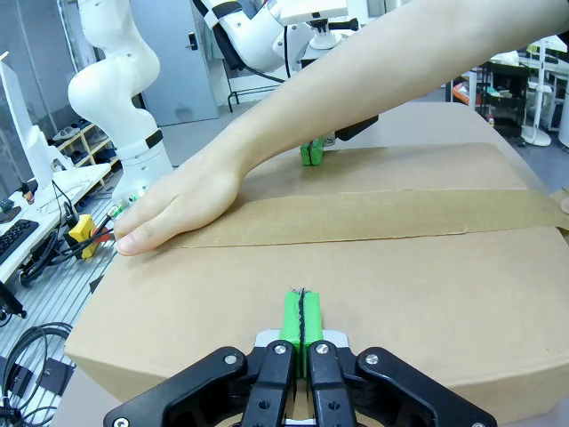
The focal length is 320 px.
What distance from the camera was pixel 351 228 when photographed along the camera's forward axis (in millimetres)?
215

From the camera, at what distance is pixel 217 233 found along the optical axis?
0.242 meters

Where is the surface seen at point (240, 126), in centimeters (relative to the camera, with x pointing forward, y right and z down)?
(24.8, -3.6, -7.5)

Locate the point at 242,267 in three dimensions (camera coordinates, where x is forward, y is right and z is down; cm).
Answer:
(20.8, -2.8, 3.0)

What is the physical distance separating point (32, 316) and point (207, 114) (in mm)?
3632

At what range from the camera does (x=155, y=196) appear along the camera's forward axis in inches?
9.54

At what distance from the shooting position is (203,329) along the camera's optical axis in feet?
0.558

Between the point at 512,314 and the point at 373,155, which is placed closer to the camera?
the point at 512,314

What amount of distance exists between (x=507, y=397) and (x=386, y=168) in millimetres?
211

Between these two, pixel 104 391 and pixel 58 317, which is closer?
pixel 104 391

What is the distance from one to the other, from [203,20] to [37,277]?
354.9 cm

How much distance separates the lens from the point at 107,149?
302.0 cm

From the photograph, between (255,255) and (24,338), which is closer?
(255,255)

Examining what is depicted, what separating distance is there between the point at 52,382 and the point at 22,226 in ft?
1.801

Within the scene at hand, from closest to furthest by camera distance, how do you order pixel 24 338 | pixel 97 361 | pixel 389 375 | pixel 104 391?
pixel 389 375 < pixel 97 361 < pixel 104 391 < pixel 24 338

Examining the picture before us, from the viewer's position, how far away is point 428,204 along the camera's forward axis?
22.1cm

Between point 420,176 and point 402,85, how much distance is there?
0.078 metres

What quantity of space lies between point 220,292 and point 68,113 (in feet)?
12.119

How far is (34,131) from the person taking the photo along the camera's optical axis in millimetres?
699

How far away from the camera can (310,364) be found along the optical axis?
9.9 centimetres

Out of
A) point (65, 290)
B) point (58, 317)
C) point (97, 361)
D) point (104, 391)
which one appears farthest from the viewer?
point (65, 290)

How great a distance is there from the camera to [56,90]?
8.438 feet

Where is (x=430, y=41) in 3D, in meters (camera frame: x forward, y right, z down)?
(0.216, 0.119, -0.147)
